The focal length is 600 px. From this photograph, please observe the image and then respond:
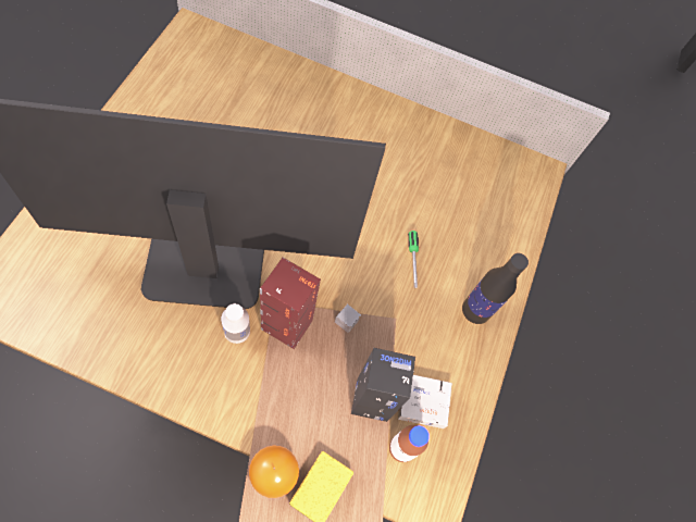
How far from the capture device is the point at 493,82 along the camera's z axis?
4.178 ft

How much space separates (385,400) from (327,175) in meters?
0.36

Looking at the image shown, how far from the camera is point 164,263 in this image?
3.793 ft

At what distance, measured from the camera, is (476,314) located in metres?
1.15

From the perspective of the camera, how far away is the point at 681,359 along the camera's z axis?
6.913 ft

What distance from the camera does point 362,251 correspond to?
1.23 meters

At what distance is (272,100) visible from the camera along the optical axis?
4.481ft

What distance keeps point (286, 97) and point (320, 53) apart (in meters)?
0.14

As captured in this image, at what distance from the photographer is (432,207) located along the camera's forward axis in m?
1.29

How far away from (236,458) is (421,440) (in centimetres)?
100.7

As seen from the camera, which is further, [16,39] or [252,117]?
[16,39]

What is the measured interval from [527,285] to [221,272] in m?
0.62

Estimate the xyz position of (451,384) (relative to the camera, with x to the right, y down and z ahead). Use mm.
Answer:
(195, 232, 1132)

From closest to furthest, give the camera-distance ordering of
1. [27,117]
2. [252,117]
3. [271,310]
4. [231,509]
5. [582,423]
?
[27,117]
[271,310]
[252,117]
[231,509]
[582,423]

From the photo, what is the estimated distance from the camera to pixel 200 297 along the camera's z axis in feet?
3.73

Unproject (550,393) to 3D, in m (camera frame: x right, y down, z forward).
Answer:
(0.673, 0.439, 1.997)
